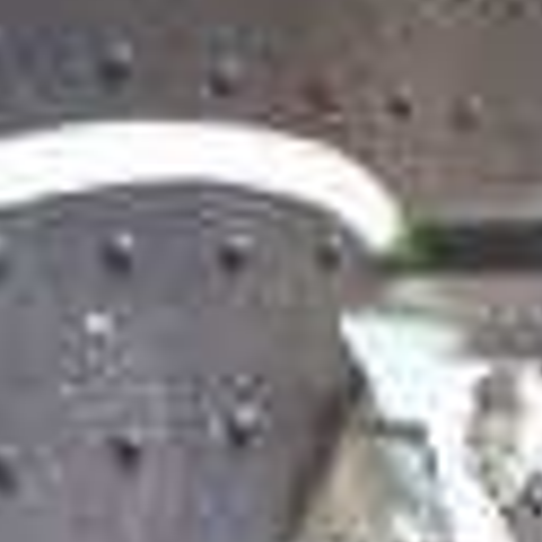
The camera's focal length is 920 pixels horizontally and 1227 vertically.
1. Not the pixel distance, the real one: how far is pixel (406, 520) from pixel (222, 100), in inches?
3.0 inches
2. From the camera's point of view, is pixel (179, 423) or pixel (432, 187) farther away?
pixel (432, 187)
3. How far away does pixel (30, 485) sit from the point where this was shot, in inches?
5.5 inches
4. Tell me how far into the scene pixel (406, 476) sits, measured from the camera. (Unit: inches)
7.0 inches
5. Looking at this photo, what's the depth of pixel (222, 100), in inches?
6.7 inches
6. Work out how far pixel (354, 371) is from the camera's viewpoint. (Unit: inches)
7.4 inches
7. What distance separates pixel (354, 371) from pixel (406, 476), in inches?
0.8 inches
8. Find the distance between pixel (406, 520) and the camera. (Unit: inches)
7.4 inches
